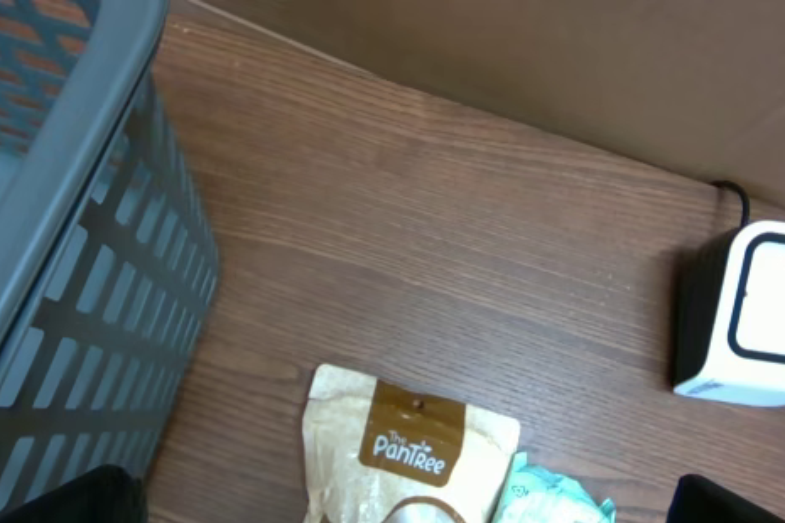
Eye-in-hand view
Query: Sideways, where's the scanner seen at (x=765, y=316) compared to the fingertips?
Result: right by 241 mm
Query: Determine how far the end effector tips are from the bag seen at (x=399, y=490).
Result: 281 mm
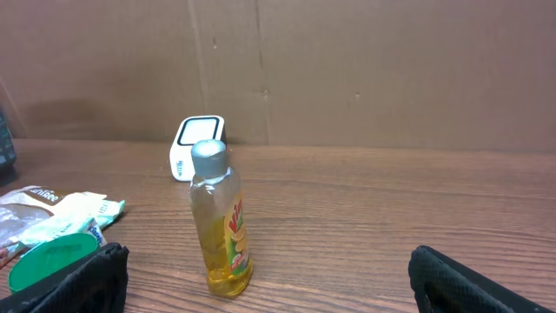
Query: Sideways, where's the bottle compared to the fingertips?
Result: left by 50 mm
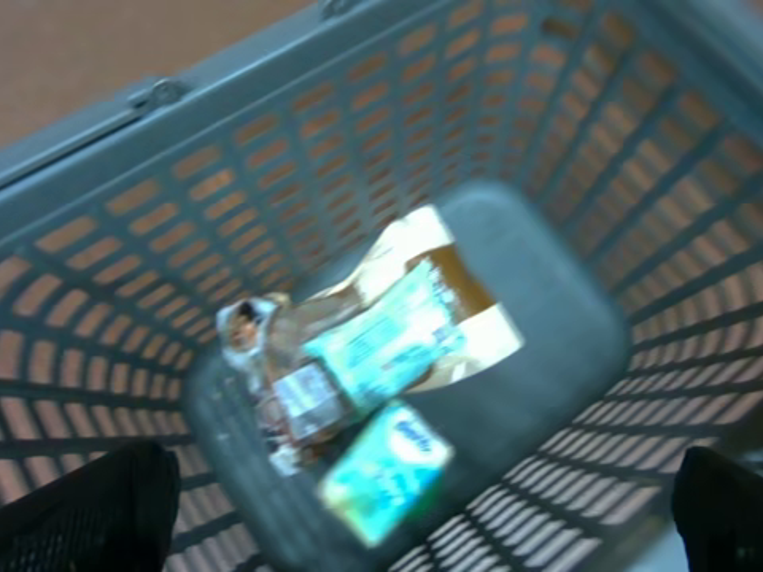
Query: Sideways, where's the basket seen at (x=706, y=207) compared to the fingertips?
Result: right by 179 mm
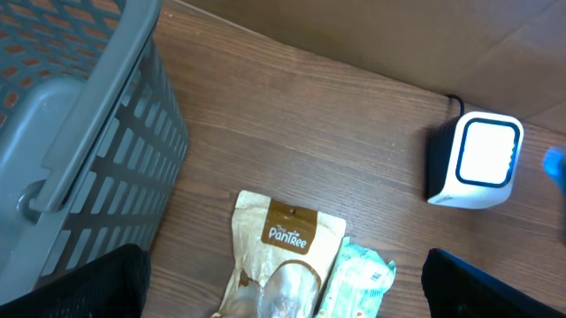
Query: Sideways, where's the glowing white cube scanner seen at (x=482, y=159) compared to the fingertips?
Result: right by 251 mm
